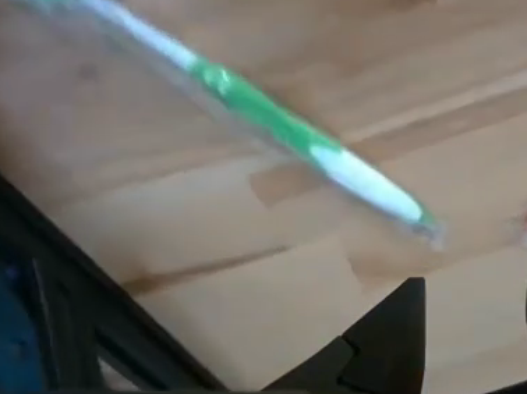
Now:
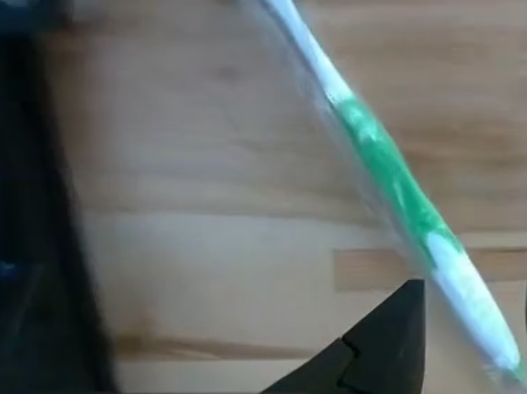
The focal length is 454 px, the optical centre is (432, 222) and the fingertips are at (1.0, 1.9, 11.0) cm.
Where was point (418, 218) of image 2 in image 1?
[294, 137]
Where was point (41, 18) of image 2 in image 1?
out of view
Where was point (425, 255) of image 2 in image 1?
[313, 161]
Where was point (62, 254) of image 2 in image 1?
[50, 247]
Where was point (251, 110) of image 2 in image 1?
[127, 98]
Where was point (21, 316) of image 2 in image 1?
[44, 298]
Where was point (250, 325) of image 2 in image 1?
[217, 245]
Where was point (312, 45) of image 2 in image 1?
[147, 32]
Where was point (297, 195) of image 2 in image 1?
[197, 146]
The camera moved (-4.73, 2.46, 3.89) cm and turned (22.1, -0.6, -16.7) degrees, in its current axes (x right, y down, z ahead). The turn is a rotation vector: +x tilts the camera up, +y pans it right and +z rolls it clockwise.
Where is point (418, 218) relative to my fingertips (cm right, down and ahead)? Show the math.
Same point in image 1: (294, 137)
Lens distortion: small
Corrected for the turn = (294, 137) rotated by (-22.1, 0.6, 16.7) degrees = (305, 277)
Parallax in x = 305 - 418 = -113 px
Pixels from centre = 305 - 432 = -127 px
Depth = (focal length · move right - pixels from centre · move ahead) / parallax = (454 · (-4.73) - (-127) · 3.89) / (-113) = (-2147.42 - (-494.03)) / (-113) = -1653.39 / (-113) = 14.6 cm
Right of the camera = (x - centre x) · depth / focal length = (418 - 432) · 14.6 / 454 = -0.5 cm
Down from the camera = (y - centre y) · depth / focal length = (218 - 222) · 14.6 / 454 = -0.1 cm
Offset = (right, down, depth) - fingertips = (-0.5, -0.1, 14.6) - (1.0, 1.9, 11.0) = (-1.5, -2.0, 3.6) cm
Would closing now pinch that exact spot? no
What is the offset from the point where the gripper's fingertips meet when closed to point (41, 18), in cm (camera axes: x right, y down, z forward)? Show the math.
Same point in image 1: out of view, so can't triangulate
Estimated depth ≈ 12.0 cm
Right of the camera ≈ -10.5 cm
Down from the camera ≈ -5.5 cm
Offset = (right, down, depth) - fingertips = (-10.5, -5.5, 12.0) - (1.0, 1.9, 11.0) = (-11.5, -7.4, 1.0) cm
Would closing now pinch that exact spot? no
